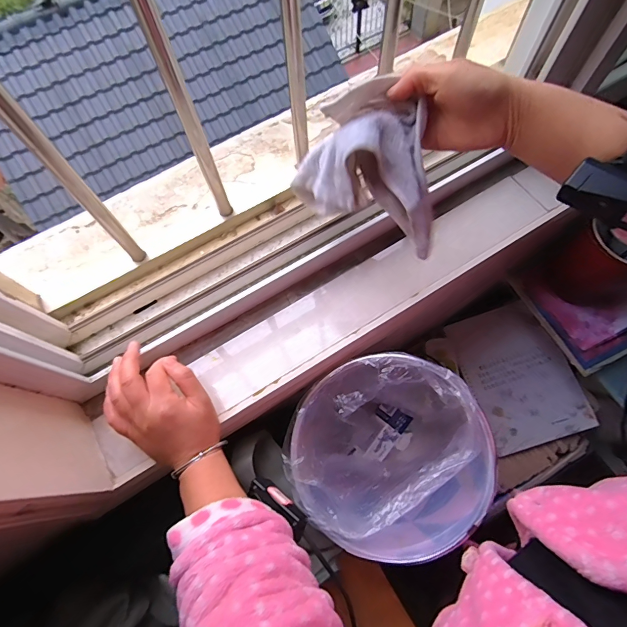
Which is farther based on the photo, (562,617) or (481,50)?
(481,50)

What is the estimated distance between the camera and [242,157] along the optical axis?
0.61 m

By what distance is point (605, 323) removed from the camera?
689mm

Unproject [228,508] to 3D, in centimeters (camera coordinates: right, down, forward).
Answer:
(-7.4, 16.9, 34.5)

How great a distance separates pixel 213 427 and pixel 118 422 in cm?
9.4

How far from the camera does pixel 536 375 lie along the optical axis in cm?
75.2

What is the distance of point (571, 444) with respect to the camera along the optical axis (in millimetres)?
732

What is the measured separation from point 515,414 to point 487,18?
0.72 meters

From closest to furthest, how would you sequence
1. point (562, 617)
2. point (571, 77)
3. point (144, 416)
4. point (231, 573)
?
point (562, 617)
point (231, 573)
point (144, 416)
point (571, 77)

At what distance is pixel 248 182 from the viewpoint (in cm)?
60.7

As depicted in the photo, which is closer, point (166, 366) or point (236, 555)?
point (236, 555)

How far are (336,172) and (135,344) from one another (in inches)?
10.89

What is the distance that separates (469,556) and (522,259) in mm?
516

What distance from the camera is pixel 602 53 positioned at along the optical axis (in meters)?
0.45

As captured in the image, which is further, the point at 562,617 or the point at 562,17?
the point at 562,17

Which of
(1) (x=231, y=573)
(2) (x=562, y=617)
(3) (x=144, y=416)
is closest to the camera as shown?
(2) (x=562, y=617)

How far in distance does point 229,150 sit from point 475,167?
1.187ft

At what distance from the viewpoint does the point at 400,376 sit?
480 millimetres

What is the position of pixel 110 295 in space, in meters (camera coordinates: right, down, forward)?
(-0.272, -0.024, 0.531)

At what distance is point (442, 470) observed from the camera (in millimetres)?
461

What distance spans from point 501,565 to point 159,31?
489 mm

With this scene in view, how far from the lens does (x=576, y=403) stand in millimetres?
727

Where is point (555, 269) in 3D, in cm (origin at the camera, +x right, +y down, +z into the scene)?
(41.6, -7.6, 68.1)
